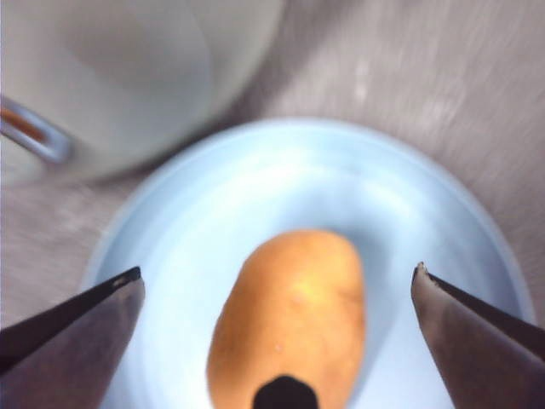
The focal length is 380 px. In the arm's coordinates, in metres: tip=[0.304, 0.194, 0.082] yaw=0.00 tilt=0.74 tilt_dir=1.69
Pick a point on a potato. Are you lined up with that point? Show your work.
Potato: pixel (294, 319)
Going straight down, the gripper lands at: (282, 282)
Offset right in the image ≈ 0.005 m
Offset up in the image ≈ -0.014 m
Image right, in the arm's axes = (cos(yaw), sin(yaw)) = (cos(0.00), sin(0.00)) = (1.000, 0.000)
Image up, in the arm's axes = (-sin(yaw), cos(yaw)) = (0.000, 1.000)
Move = offset right · image right + offset up · image up = 0.005 · (1.000, 0.000) + (-0.014) · (0.000, 1.000) = (0.005, -0.014) m
Goal = tip + move = (0.304, 0.194) + (0.005, -0.014) = (0.309, 0.180) m
Distance to move = √(0.005² + (-0.014)²) = 0.015 m
Lined up (within 0.02 m)? 0.015 < 0.02, so yes
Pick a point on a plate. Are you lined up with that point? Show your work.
Plate: pixel (171, 247)
Going straight down, the gripper lands at: (282, 282)
Offset right in the image ≈ -0.065 m
Offset up in the image ≈ 0.027 m
Image right, in the arm's axes = (cos(yaw), sin(yaw)) = (cos(0.00), sin(0.00)) = (1.000, 0.000)
Image up, in the arm's axes = (-sin(yaw), cos(yaw)) = (0.000, 1.000)
Move = offset right · image right + offset up · image up = -0.065 · (1.000, 0.000) + 0.027 · (0.000, 1.000) = (-0.065, 0.027) m
Goal = tip + move = (0.304, 0.194) + (-0.065, 0.027) = (0.239, 0.221) m
Distance to move = √((-0.065)² + 0.027²) = 0.070 m
Lined up (within 0.02 m)? 0.070 ≥ 0.02, so no
